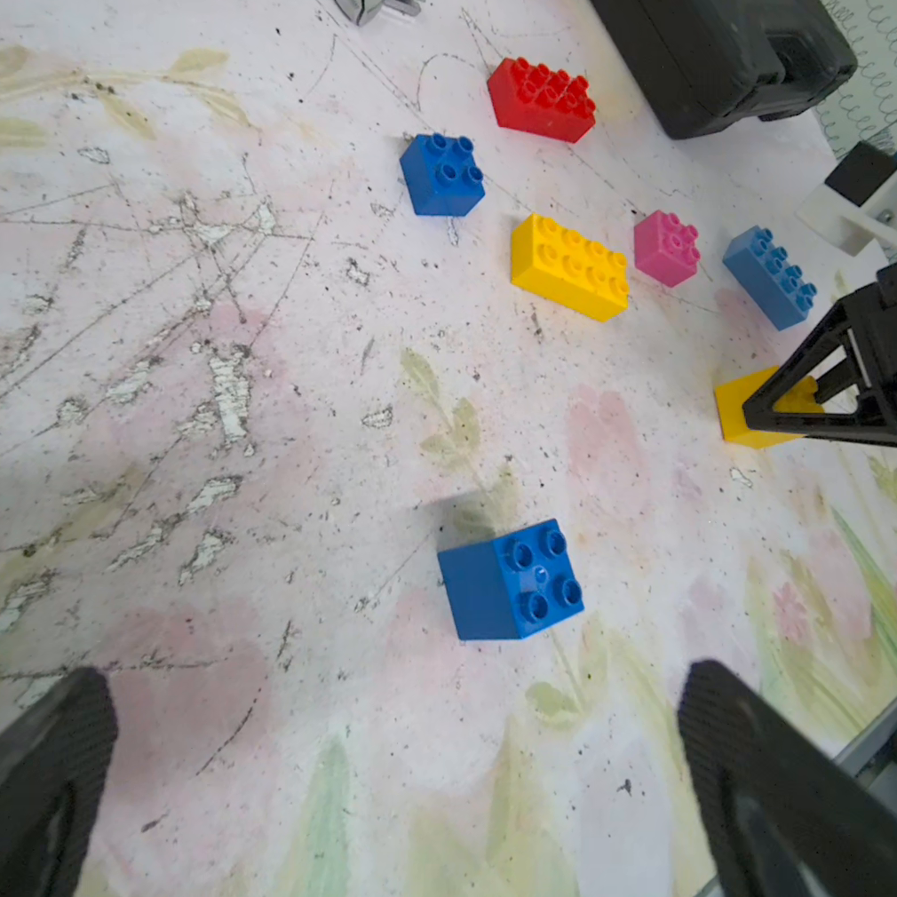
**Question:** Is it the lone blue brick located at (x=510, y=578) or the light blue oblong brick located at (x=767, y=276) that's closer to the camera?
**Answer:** lone blue brick

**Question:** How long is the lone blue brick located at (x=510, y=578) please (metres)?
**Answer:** 0.048

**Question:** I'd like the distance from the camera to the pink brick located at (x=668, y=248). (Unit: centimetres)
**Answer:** 35.8

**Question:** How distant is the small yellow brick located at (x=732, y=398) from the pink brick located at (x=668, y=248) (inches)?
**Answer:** 3.6

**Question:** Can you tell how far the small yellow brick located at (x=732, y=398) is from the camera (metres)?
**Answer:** 0.356

